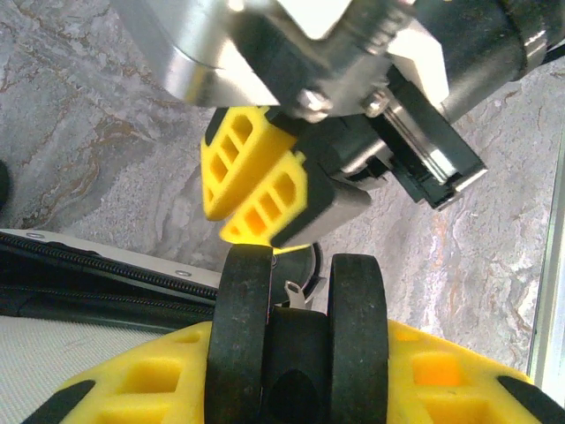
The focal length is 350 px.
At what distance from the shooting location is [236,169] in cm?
14.1

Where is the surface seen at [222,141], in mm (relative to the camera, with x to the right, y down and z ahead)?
(-27, -29, 144)

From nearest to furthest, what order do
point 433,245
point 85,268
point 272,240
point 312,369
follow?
point 312,369
point 272,240
point 85,268
point 433,245

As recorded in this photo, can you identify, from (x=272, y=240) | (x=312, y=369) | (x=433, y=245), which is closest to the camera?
(x=312, y=369)

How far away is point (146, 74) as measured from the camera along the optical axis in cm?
28.1

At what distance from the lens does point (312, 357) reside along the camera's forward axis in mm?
70

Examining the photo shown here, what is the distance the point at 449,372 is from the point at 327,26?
71mm

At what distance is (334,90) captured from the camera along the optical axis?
75 millimetres

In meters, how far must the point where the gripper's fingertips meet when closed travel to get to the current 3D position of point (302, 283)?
0.146

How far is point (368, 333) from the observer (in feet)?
0.219

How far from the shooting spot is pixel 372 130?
10.5cm

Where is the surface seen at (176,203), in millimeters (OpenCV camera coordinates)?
(-88, -7, 275)

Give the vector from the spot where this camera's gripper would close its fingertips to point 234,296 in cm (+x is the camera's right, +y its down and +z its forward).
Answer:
(-1.2, -1.7, -2.0)

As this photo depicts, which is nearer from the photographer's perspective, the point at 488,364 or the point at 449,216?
the point at 488,364

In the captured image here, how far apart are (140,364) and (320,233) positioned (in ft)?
0.284

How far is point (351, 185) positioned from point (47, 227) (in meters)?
0.261

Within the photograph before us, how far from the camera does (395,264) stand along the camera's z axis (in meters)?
0.269

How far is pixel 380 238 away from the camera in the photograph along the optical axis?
0.888ft

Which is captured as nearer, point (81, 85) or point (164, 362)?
point (164, 362)

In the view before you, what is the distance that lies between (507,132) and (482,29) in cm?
20.5

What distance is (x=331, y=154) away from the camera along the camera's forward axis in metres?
0.112

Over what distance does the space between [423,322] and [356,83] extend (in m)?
0.235

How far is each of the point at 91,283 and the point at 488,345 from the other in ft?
0.913

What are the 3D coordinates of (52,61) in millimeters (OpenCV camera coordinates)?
(-193, -125, 282)

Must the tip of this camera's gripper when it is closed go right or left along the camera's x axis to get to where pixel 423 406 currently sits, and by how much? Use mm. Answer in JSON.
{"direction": "right", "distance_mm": 20}

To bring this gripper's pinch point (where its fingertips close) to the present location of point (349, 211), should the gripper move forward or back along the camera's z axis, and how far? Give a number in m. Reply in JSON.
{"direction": "forward", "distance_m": 0.042}

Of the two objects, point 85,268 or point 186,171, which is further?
point 186,171
